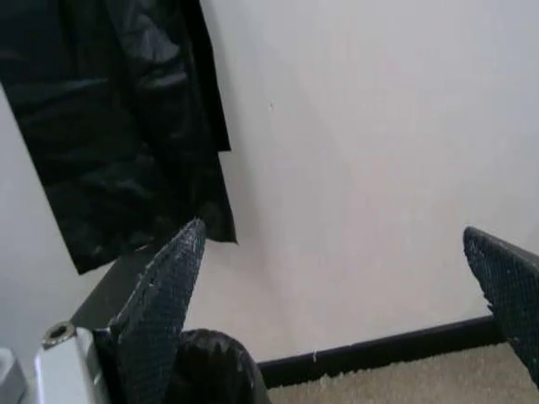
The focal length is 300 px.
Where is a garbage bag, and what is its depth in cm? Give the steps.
Pixel: (110, 83)
Edge pixels: (24, 140), (220, 104)
Apparent size = √((220 − 24)² + (140 − 104)²) = 199 px
Physical size ≈ 28.0 cm
Distance from the camera = focal length × physical size / apparent size = 300 × 28.0 / 199 = 42.2 cm
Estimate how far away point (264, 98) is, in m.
0.489
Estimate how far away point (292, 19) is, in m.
0.455
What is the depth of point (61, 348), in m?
0.062
